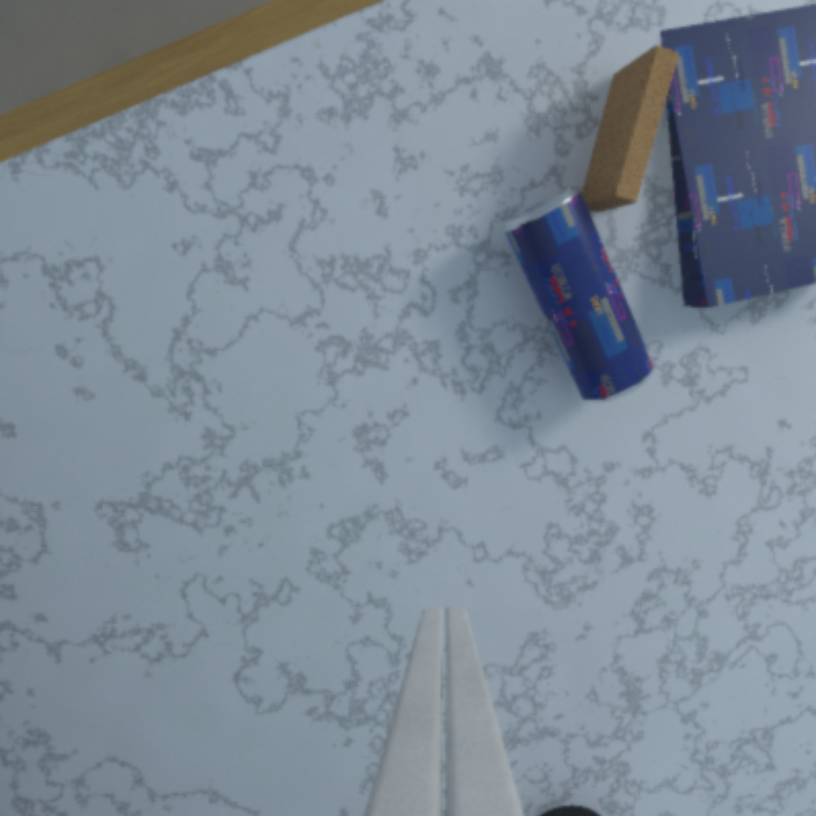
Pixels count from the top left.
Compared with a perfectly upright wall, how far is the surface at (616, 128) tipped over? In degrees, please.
0°.
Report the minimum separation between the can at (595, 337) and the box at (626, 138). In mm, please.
6 millimeters.
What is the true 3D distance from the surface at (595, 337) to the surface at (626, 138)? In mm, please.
117 millimeters.
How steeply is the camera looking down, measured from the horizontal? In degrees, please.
77°.
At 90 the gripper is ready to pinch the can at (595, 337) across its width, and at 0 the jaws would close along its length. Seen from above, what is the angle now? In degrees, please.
62°.
